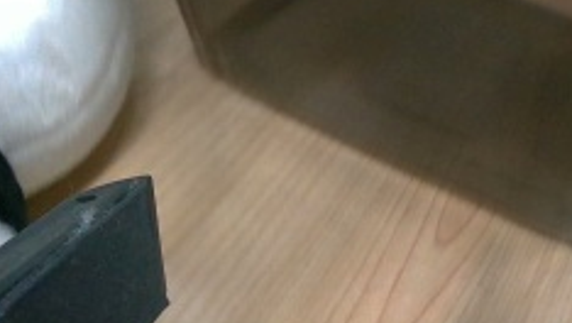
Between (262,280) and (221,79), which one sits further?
(221,79)

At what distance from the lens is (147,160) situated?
20.0cm

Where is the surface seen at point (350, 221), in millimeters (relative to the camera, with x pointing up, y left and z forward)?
(-20, -22, 180)

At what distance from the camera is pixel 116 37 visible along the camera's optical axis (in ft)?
0.52

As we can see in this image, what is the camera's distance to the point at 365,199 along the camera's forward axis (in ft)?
0.61

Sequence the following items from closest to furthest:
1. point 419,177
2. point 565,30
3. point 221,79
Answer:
point 565,30 < point 419,177 < point 221,79

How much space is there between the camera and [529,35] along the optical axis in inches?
4.74

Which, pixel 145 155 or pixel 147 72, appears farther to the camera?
pixel 147 72

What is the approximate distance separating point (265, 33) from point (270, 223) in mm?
64

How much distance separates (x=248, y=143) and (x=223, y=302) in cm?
6.2

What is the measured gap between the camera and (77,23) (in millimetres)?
144

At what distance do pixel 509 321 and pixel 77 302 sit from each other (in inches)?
5.18

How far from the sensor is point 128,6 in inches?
6.68

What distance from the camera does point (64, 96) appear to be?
0.14 m

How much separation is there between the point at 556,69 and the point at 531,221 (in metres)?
0.07

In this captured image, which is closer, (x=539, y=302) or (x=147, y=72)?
(x=539, y=302)

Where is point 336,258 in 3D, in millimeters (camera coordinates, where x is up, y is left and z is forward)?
(-32, -17, 172)

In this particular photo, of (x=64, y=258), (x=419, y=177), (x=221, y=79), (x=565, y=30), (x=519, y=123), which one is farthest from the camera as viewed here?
(x=221, y=79)

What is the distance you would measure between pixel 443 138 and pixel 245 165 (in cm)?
7.2

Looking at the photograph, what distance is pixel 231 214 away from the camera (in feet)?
0.60

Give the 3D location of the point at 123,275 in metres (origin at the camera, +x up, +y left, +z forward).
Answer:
(-0.016, 0.022, 0.078)

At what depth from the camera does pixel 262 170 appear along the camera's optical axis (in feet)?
0.64
